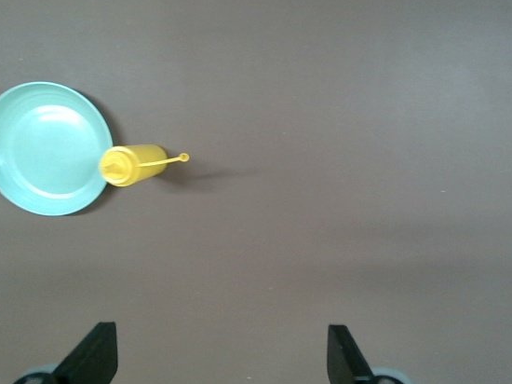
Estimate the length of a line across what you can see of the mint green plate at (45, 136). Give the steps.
Physical size ≈ 19.8 cm
Opposite edges: (33, 213), (55, 84)
Size in the image = √((55 − 33)² + (213 − 84)²) = 131 px
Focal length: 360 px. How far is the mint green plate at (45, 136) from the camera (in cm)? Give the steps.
Distance = focal length × physical size ÷ size in the image = 360 × 19.8 ÷ 131 = 54.4 cm
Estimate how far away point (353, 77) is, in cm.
53.3
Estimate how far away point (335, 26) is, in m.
0.52
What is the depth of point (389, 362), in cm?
61.3
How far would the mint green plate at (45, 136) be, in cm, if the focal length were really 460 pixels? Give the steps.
Distance = focal length × physical size ÷ size in the image = 460 × 19.8 ÷ 131 = 69.5 cm
